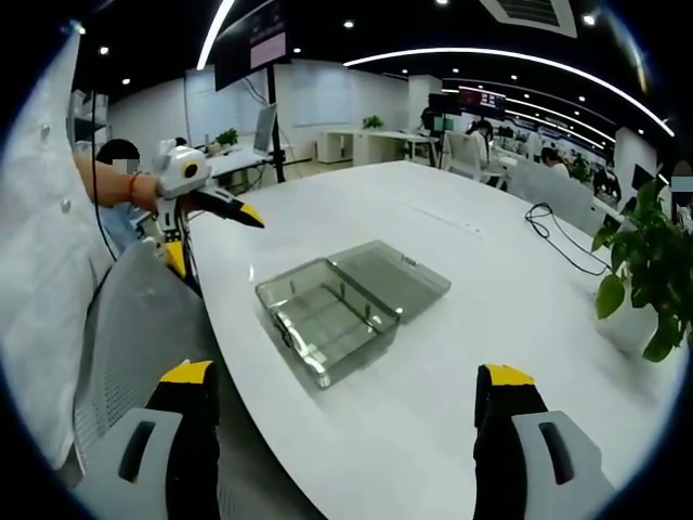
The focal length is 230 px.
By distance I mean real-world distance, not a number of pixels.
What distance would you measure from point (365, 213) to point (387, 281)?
0.989ft

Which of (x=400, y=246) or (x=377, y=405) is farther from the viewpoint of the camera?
(x=400, y=246)

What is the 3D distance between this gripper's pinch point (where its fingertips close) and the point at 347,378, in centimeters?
12.6

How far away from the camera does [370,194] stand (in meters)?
0.724

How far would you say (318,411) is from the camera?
0.201 m

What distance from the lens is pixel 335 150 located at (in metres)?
4.601

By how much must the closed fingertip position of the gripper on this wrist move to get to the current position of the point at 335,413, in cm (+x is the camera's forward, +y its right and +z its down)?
(7.5, -1.6, 9.0)

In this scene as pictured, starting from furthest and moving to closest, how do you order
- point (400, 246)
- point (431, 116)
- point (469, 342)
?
point (431, 116) > point (400, 246) > point (469, 342)

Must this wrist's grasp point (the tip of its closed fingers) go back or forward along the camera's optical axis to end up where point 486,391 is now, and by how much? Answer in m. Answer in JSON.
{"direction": "back", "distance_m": 0.050}

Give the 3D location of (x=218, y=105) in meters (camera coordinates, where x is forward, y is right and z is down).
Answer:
(3.366, -2.706, -3.351)

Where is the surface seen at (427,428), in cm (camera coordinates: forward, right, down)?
(17.9, 8.1, 16.5)

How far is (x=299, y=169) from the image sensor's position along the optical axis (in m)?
4.415

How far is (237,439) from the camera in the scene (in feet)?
0.537

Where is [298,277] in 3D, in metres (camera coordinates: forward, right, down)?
(0.332, -0.072, 0.018)

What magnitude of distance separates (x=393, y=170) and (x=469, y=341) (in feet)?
3.116

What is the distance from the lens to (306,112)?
171.49 inches

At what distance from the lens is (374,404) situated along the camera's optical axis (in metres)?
0.207

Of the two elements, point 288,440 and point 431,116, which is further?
point 431,116

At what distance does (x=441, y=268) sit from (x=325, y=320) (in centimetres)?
23.3

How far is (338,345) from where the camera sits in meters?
0.271

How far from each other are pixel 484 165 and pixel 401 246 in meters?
1.887

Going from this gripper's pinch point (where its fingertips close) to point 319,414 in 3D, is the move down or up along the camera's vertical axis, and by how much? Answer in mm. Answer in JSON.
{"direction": "down", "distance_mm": 91}

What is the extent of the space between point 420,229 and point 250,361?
1.472 feet

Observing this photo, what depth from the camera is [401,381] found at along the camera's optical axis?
0.745 feet

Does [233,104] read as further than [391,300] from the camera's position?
Yes

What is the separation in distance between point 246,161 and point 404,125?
6.396 m

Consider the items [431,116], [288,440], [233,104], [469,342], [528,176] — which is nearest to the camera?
[288,440]
